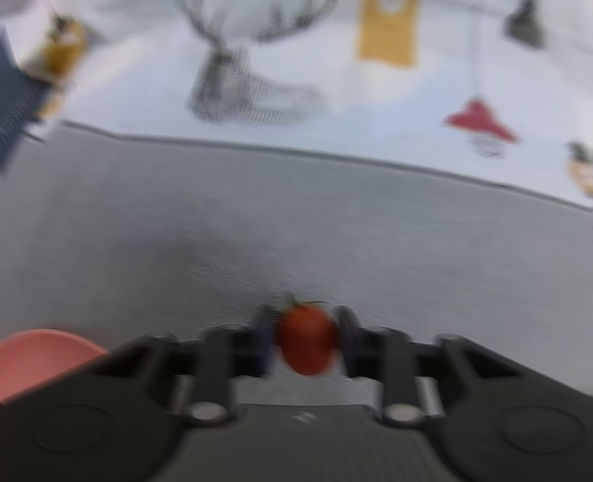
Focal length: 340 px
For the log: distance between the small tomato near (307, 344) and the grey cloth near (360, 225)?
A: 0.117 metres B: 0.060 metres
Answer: A
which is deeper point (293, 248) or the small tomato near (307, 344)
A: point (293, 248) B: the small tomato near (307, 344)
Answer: A
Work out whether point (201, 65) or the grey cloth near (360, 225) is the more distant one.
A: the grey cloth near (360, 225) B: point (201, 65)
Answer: B
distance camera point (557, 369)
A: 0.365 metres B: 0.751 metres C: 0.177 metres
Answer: C
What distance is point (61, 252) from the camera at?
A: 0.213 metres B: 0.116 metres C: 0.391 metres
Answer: A
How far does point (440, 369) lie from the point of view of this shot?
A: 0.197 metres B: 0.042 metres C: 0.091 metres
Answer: C
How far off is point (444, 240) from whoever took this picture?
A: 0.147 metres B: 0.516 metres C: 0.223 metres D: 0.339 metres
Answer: C
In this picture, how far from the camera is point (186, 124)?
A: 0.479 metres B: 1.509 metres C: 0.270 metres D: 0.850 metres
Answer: C
